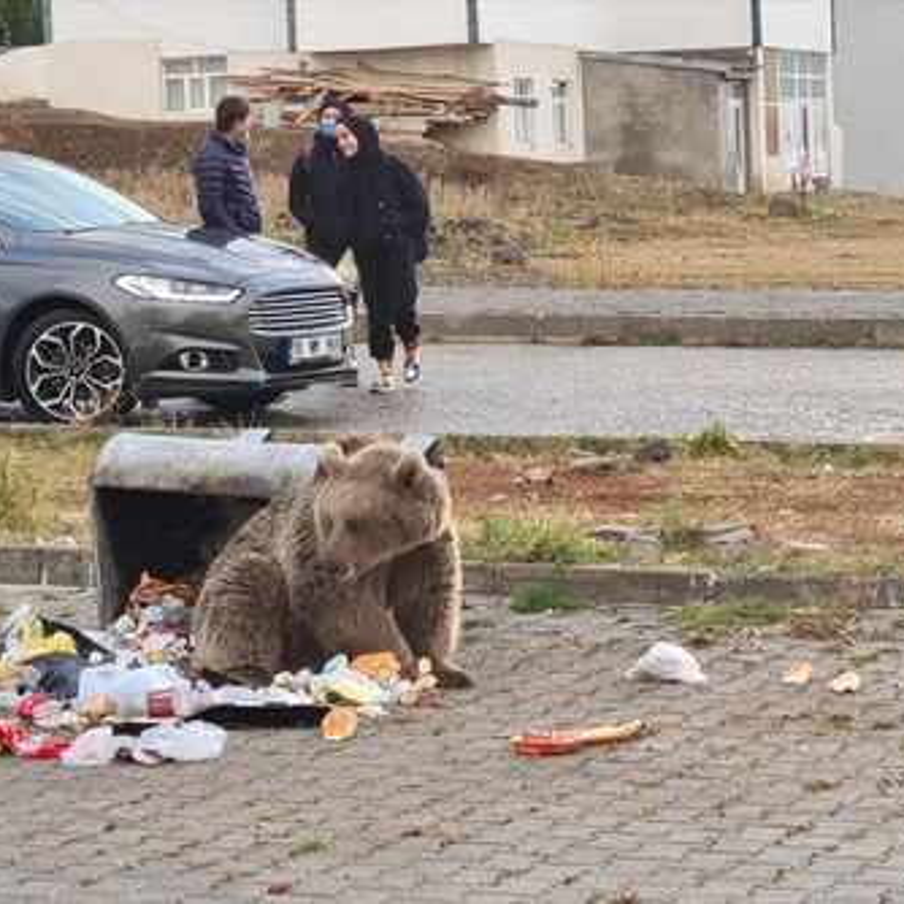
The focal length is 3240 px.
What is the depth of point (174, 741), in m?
9.664
